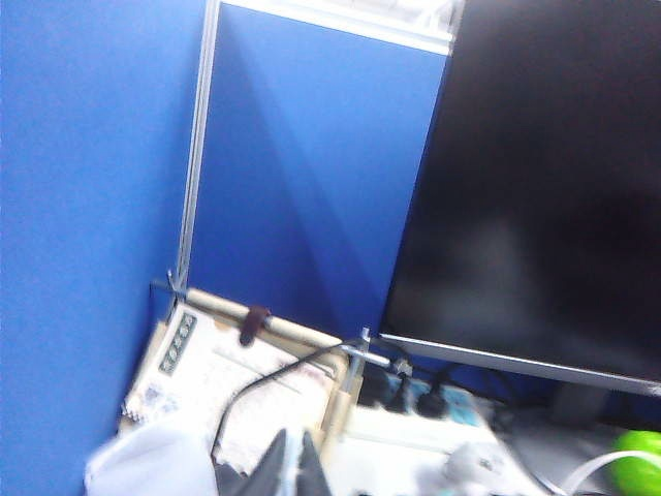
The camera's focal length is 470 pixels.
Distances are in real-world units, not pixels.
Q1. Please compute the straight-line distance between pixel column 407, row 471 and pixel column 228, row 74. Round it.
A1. Roughly 0.48 m

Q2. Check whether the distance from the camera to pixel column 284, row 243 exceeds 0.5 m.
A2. Yes

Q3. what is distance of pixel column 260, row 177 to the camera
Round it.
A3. Roughly 0.58 m

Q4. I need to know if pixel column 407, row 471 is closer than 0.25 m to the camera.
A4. No

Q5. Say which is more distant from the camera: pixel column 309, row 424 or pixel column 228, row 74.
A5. Pixel column 228, row 74

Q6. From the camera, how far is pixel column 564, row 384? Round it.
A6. Roughly 0.60 m

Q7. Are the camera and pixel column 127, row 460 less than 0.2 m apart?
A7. No

